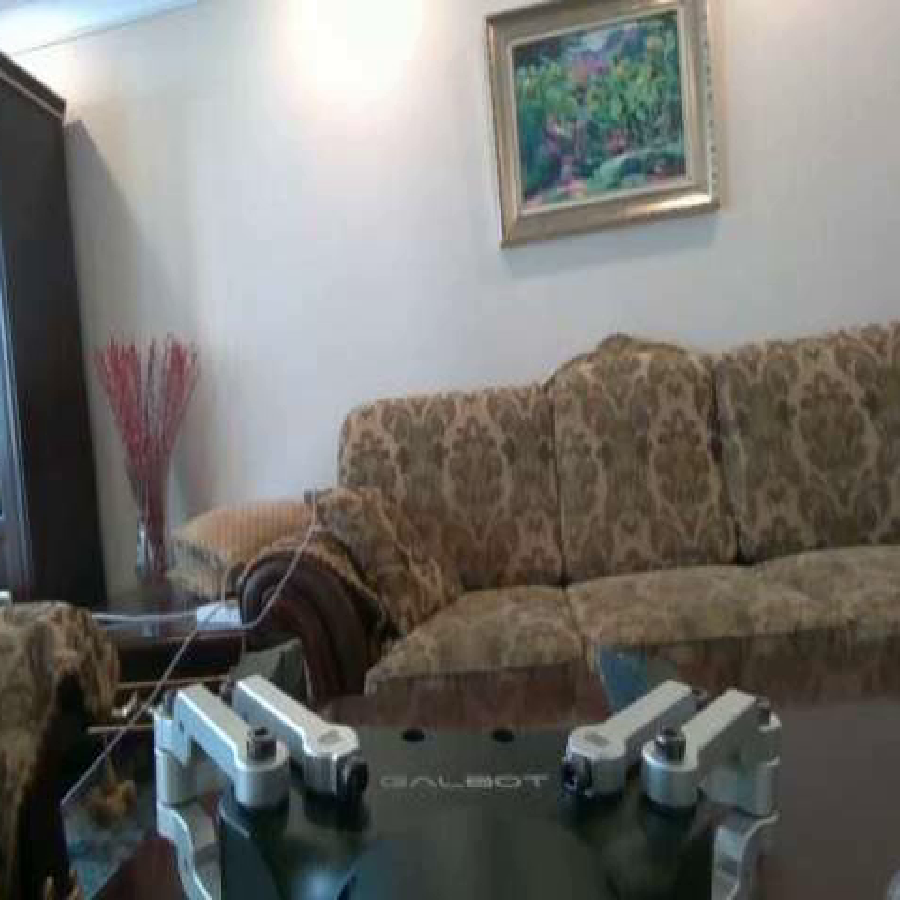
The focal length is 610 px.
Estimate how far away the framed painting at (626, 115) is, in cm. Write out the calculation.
Physical size ≈ 78.2 cm
Edges: (493, 125), (712, 109)
Apparent size = √((712 − 493)² + (125 − 109)²) = 220 px
Distance from the camera = focal length × physical size / apparent size = 610 × 78.2 / 220 = 216.8 cm
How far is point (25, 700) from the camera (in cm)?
104.0
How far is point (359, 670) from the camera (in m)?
1.498
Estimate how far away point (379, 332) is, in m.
2.389
